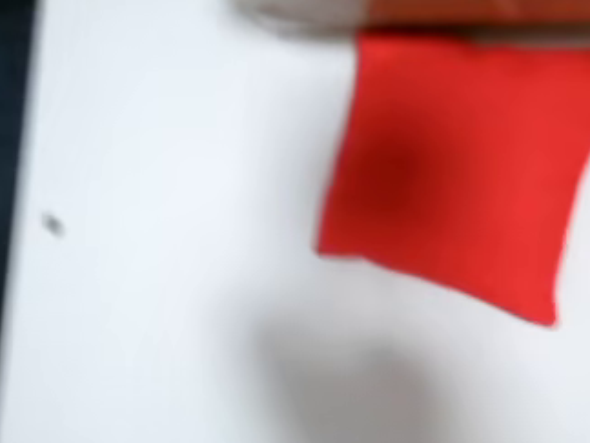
camera range to pixel (558, 132) (millimetres) = 181
dist pixel (587, 219) to pixel (277, 166) (millimetres) = 103
less depth (pixel (168, 396) vs the bag near (470, 172)) = bag near (470, 172)
pixel (59, 119) to pixel (587, 219) depth separation (millimetres) = 81
measured depth of pixel (277, 166) (millimetres) = 224
range the bag near (470, 172) to pixel (139, 356) (millimetres) = 150
pixel (139, 356) depth (millimetres) = 256
